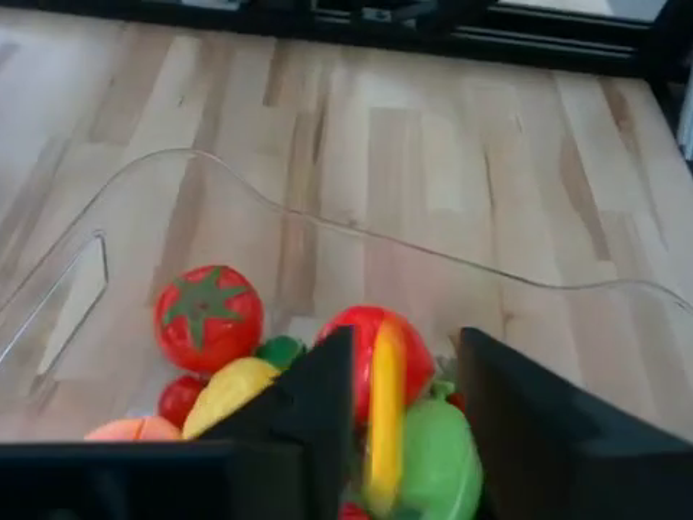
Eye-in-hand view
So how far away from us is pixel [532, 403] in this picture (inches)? 2.7 in
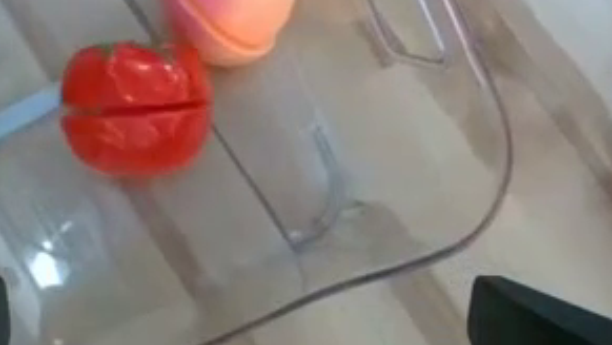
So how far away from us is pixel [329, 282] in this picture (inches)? 10.9 in
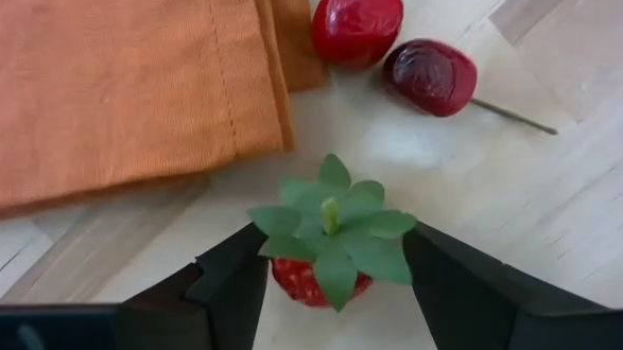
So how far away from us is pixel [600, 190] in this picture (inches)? 4.4 in
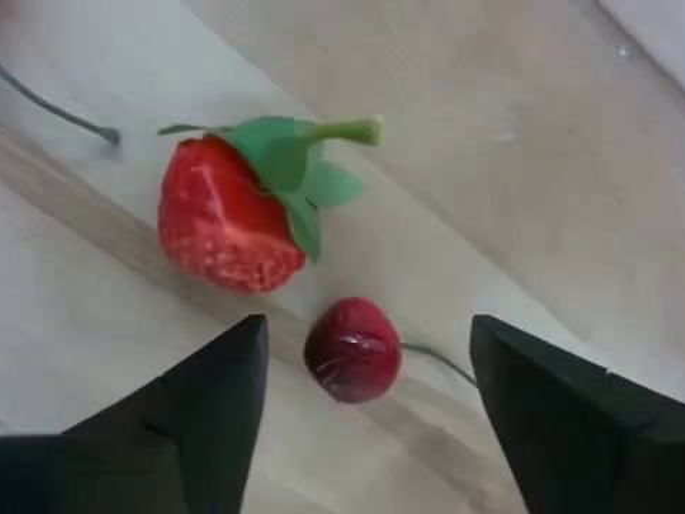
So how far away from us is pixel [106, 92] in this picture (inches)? 3.9 in
